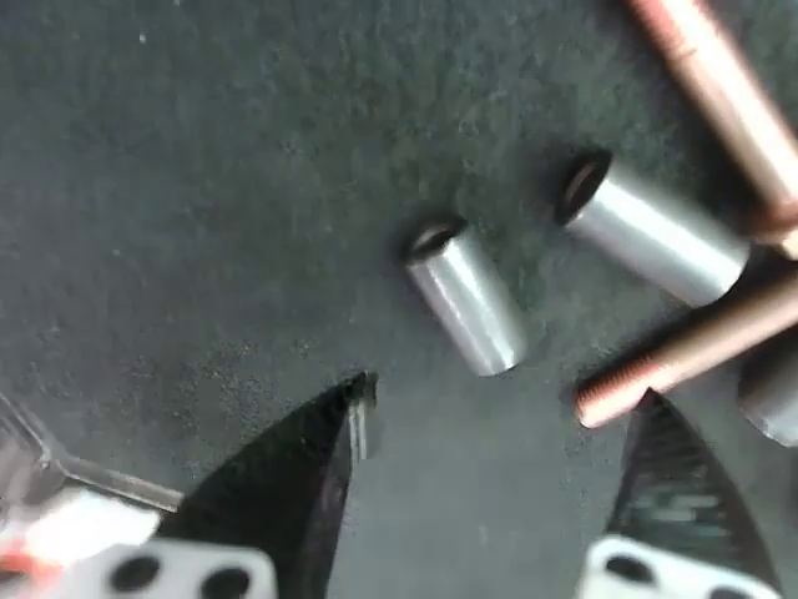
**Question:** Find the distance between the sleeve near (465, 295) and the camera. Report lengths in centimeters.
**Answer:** 13.6 centimeters.

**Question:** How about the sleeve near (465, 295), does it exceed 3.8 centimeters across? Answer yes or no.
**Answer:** No.

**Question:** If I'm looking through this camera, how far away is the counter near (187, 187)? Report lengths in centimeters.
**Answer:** 14.2 centimeters.

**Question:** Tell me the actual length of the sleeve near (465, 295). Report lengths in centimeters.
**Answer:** 4.2 centimeters.

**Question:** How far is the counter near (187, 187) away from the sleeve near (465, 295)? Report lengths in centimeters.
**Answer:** 7.4 centimeters.

